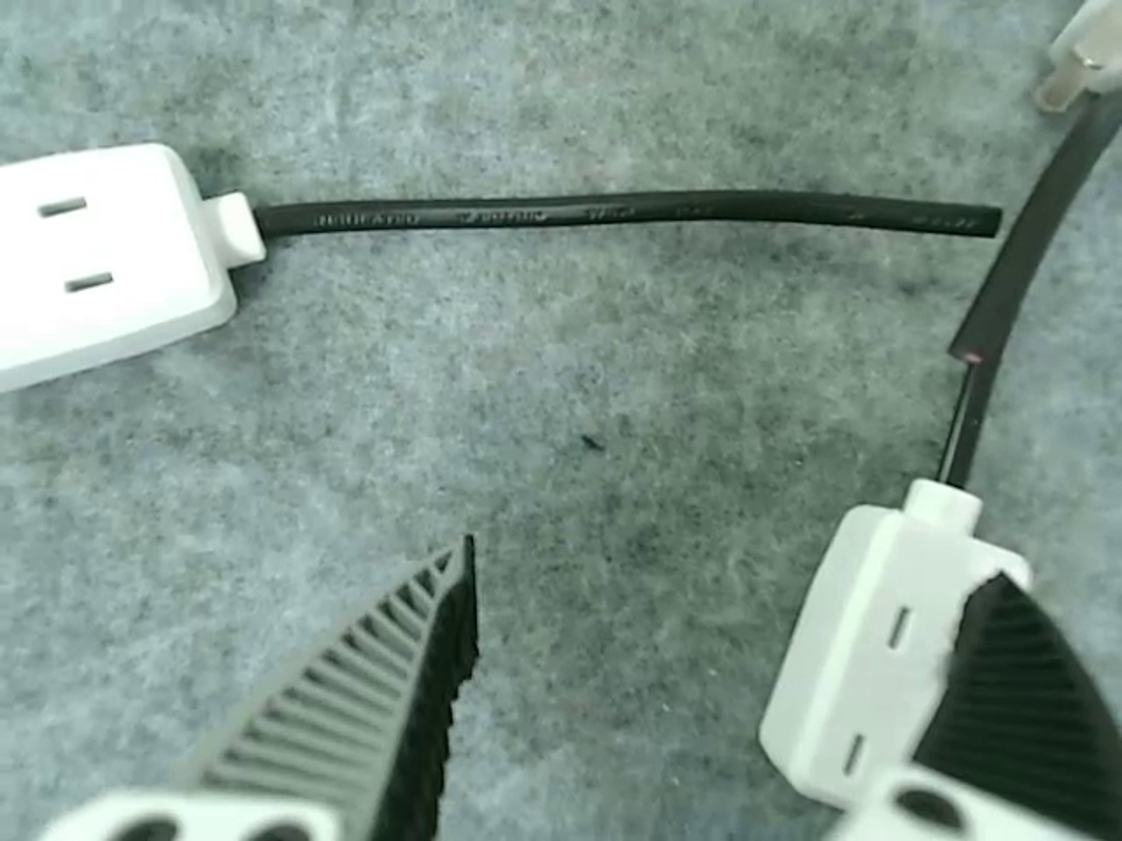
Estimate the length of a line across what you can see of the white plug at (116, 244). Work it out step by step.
Physical size ≈ 3.1 cm
Edges: (98, 152), (139, 353)
Size in the image = √((139 − 98)² + (353 − 152)²) = 205 px
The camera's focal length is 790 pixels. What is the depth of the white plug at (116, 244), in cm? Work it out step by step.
Distance = focal length × physical size ÷ size in the image = 790 × 3.1 ÷ 205 = 11.9 cm
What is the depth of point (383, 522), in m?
0.144
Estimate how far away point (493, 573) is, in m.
0.145
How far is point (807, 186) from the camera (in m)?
0.153
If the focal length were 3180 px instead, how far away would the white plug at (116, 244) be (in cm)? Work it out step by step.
Distance = focal length × physical size ÷ size in the image = 3180 × 3.1 ÷ 205 = 48.1 cm
